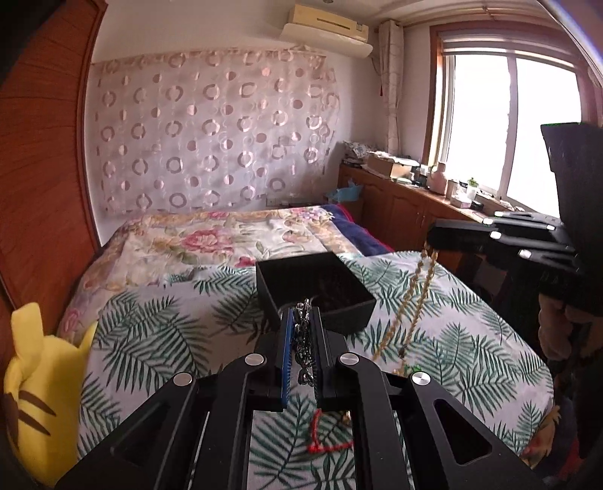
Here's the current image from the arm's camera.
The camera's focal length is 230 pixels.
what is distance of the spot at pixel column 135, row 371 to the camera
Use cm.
20.4 centimeters from the camera.
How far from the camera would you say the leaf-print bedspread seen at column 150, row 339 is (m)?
0.252 meters, roughly.
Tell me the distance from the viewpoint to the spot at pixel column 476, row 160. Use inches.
The spot at pixel column 476, row 160 sits about 53.5 inches away.
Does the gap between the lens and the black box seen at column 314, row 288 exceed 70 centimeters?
No.
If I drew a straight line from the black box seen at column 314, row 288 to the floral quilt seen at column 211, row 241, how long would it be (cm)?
Just about 87.1 centimeters.
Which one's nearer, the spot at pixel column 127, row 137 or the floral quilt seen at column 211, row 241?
The floral quilt seen at column 211, row 241 is in front.
